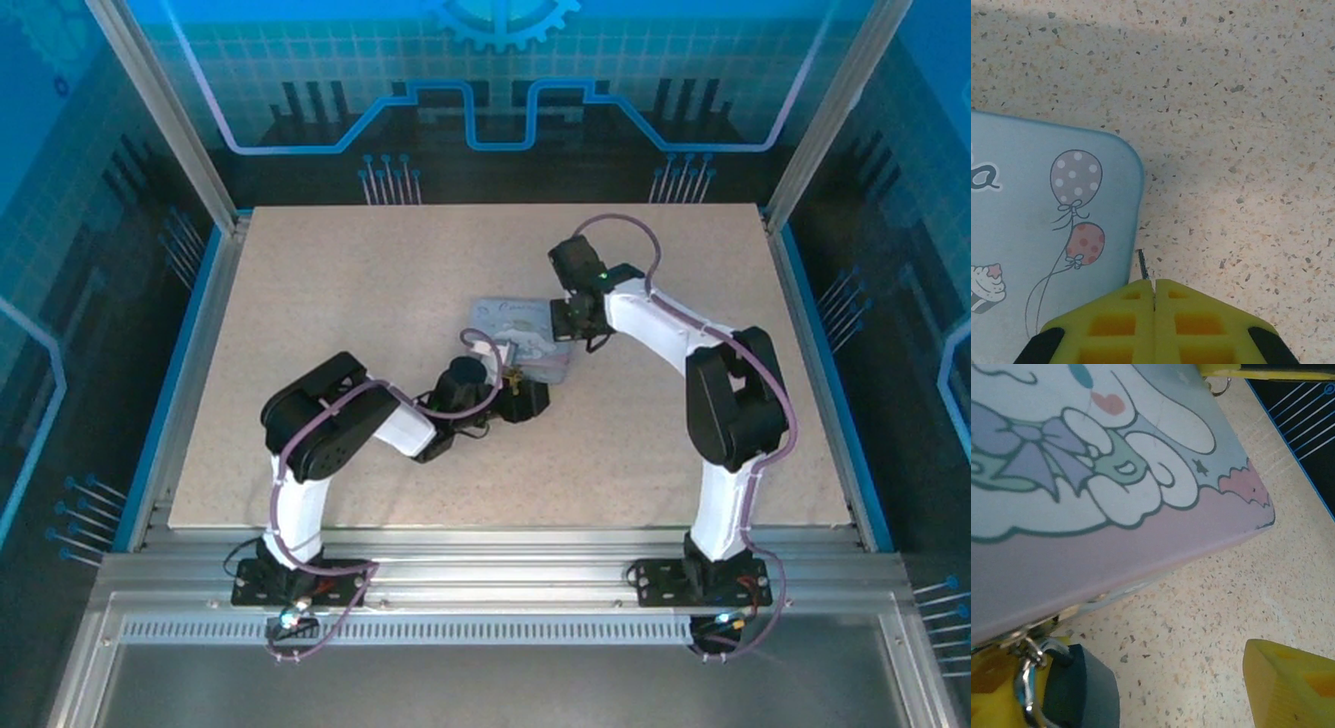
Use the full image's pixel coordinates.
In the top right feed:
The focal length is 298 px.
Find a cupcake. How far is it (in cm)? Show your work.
Position in the image: (980, 288)
Opposite edges: (979, 266), (983, 311)
Apparent span = sqrt((983 - 979)^2 + (311 - 266)^2) = 45 px
Real span: about 1.4 cm
Distance from the camera = focal length * real span / apparent span = 298 * 1.4 / 45 = 9.3 cm
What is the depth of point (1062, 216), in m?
0.098
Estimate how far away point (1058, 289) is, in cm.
9.6
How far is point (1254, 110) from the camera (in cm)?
16.1
